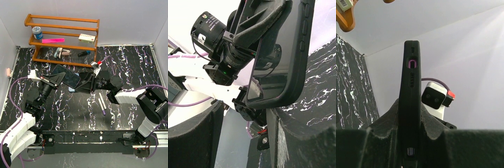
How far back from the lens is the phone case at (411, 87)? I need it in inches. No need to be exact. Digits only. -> 4
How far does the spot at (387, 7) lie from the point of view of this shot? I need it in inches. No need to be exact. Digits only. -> 26
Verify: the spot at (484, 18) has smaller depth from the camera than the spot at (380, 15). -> No
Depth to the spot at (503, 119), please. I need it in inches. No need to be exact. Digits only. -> 30
